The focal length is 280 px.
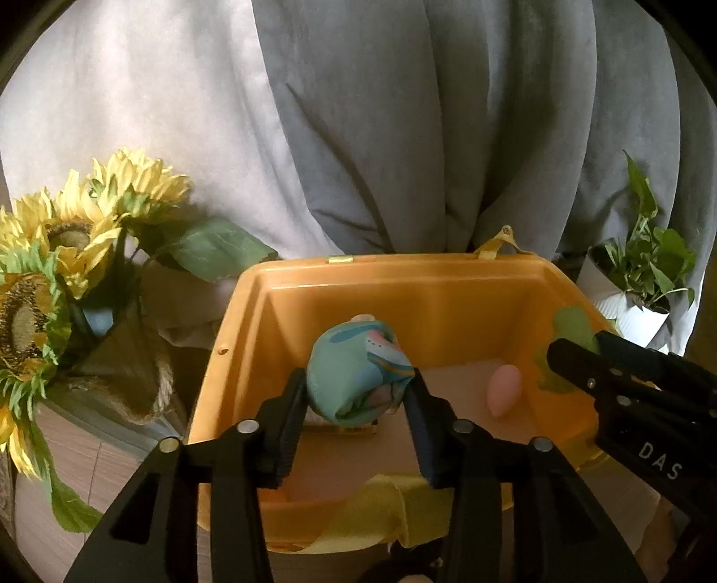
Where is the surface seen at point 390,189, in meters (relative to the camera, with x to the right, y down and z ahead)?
(0.032, -0.106, 0.236)

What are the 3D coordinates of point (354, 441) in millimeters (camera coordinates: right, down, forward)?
(-1, 124, 228)

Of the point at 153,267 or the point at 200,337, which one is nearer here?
the point at 153,267

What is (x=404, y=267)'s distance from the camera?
0.22 meters

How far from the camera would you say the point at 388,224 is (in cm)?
26.8

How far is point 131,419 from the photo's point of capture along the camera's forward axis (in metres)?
0.14

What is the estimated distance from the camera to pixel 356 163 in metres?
0.23

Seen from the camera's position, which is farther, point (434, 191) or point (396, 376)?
point (434, 191)

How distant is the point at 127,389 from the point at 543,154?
1.276 ft

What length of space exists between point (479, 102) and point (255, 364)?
11.08 inches

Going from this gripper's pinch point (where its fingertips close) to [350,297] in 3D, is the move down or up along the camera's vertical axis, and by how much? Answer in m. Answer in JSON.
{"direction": "up", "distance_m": 0.040}

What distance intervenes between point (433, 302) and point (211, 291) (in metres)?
0.23

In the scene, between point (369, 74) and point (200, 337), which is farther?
point (200, 337)

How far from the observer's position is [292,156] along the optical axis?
10.30 inches

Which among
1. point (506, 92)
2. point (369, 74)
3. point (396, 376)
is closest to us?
point (396, 376)

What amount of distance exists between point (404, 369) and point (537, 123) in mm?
262

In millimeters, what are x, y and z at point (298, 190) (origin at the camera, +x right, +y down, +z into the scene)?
(-63, -126, 283)

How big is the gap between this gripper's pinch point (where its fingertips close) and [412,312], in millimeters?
122

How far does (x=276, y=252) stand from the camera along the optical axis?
24.9cm

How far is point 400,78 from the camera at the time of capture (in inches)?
6.04

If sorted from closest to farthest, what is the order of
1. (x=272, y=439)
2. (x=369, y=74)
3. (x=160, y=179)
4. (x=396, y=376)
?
(x=272, y=439) < (x=396, y=376) < (x=160, y=179) < (x=369, y=74)

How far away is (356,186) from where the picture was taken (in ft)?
0.88

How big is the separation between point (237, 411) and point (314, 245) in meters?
0.21

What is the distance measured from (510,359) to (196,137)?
0.39m

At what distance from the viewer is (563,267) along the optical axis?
0.35 metres

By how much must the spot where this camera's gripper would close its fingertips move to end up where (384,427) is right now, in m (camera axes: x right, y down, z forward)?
(0.027, 0.080, 0.108)

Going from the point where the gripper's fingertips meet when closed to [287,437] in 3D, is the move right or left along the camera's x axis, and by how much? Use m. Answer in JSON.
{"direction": "left", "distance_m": 0.020}
